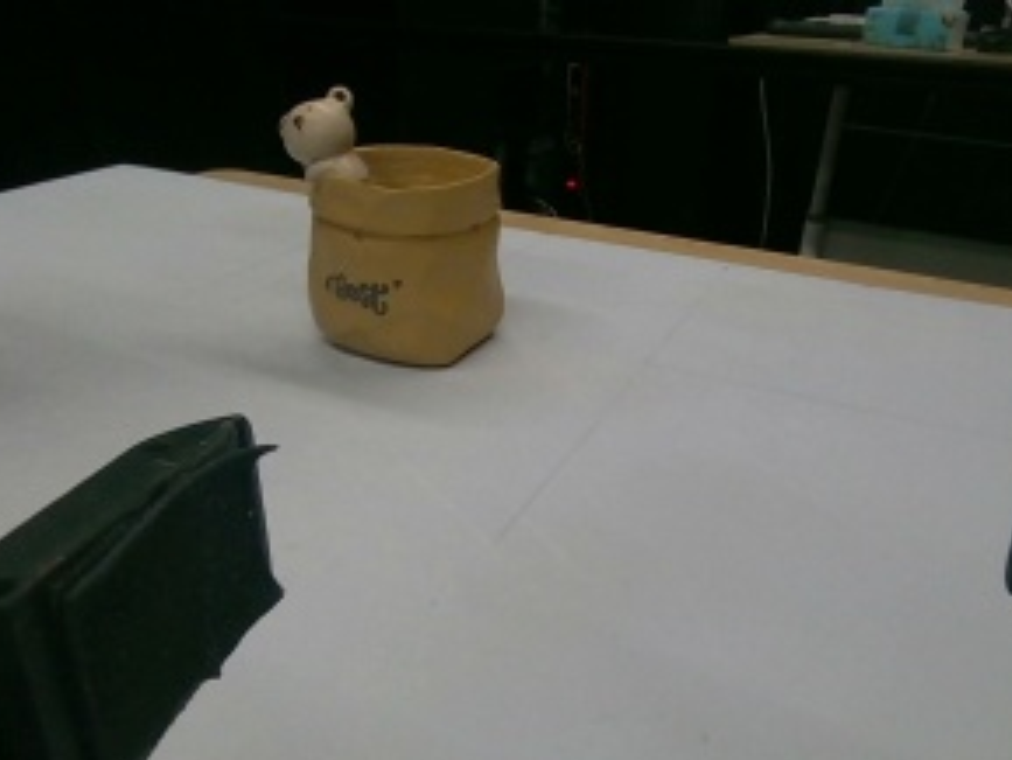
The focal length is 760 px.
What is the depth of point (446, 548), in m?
0.225
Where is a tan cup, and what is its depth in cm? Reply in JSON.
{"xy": [400, 271], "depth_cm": 30.0}
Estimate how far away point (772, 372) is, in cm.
33.1
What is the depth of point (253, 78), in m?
1.412
